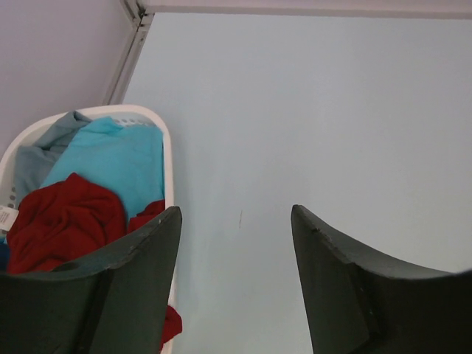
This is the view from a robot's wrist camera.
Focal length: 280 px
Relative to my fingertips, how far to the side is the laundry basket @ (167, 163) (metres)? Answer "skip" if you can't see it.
left 0.085 meters
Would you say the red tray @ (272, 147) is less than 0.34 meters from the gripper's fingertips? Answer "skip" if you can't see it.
skip
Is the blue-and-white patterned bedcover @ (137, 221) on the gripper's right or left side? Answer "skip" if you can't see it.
skip
